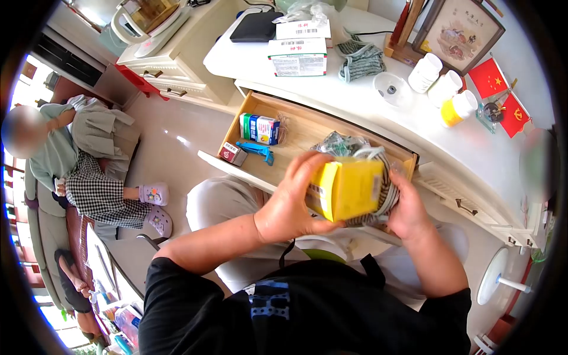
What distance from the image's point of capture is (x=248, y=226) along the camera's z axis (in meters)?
0.229

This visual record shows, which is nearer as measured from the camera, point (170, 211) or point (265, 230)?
point (265, 230)

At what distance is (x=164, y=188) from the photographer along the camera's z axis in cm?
68.6

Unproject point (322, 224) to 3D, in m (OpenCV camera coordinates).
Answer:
(0.049, 0.068, 0.216)

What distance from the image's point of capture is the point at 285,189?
227 mm

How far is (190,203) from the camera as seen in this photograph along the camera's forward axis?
1.027 feet

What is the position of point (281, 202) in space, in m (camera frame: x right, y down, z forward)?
(-0.002, 0.040, 0.224)

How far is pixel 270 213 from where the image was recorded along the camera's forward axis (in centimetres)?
22.8

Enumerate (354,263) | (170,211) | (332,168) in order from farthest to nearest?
(170,211) → (354,263) → (332,168)

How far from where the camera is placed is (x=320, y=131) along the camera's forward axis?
527 mm

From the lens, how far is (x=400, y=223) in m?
0.229

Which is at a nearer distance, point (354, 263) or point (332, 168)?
point (332, 168)

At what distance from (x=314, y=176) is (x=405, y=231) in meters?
0.171

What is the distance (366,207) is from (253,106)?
481 millimetres

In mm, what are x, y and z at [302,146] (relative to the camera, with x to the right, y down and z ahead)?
(60, -71, 551)

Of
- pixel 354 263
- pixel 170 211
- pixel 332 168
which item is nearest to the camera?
pixel 332 168

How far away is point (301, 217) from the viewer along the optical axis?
219mm

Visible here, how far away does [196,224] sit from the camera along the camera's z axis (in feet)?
0.984

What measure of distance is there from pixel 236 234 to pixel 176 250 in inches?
4.08

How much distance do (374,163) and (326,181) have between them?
3.32 inches

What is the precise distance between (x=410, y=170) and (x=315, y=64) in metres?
0.378

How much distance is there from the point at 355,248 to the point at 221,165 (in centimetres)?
53.8

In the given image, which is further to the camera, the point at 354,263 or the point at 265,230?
the point at 354,263
